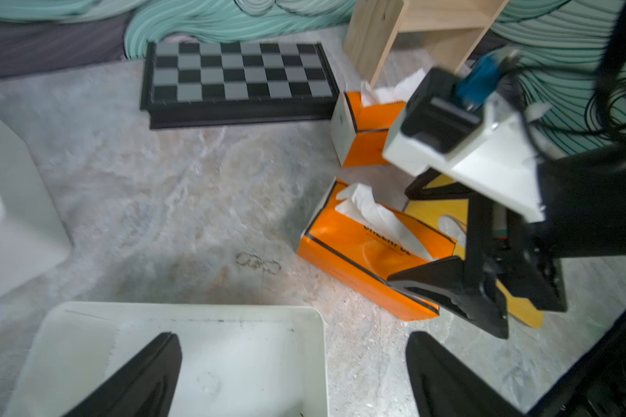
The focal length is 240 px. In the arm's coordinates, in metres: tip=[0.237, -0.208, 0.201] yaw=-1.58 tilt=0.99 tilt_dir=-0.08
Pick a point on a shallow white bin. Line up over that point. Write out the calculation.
Shallow white bin: pixel (253, 351)
Going straight down, the gripper lands at: (274, 349)
Error right in the picture ≈ -0.023 m
Error up in the picture ≈ -0.002 m
Picture right, in the arm's axes = (cos(yaw), sin(yaw)) = (cos(-1.58), sin(-1.58)) = (-0.009, -1.000)
Picture up, in the arm's axes = (-sin(yaw), cos(yaw)) = (1.000, -0.009)
Move = error right × picture right + error up × picture up = -0.023 × (-0.009, -1.000) + (-0.002) × (1.000, -0.009) = (-0.002, 0.023) m
Target = tip + move = (0.237, -0.208) + (-0.002, 0.023) = (0.235, -0.185) m
Distance to move = √((-0.002)² + 0.023²) = 0.023 m
Lined up before moving (within 0.02 m)? 0.023 ≥ 0.02, so no
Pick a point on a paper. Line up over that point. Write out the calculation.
Paper: pixel (387, 94)
Going straight down, the gripper lands at: (274, 349)
Error right in the picture ≈ 0.144 m
Error up in the picture ≈ 0.293 m
Picture right, in the arm's axes = (cos(yaw), sin(yaw)) = (cos(-1.58), sin(-1.58)) = (-0.009, -1.000)
Picture up, in the arm's axes = (-sin(yaw), cos(yaw)) = (1.000, -0.009)
Move = error right × picture right + error up × picture up = 0.144 × (-0.009, -1.000) + 0.293 × (1.000, -0.009) = (0.292, -0.147) m
Target = tip + move = (0.237, -0.208) + (0.292, -0.147) = (0.529, -0.355) m
Distance to move = √(0.292² + (-0.147)²) = 0.327 m
Lined up before moving (within 0.02 m)? 0.327 ≥ 0.02, so no
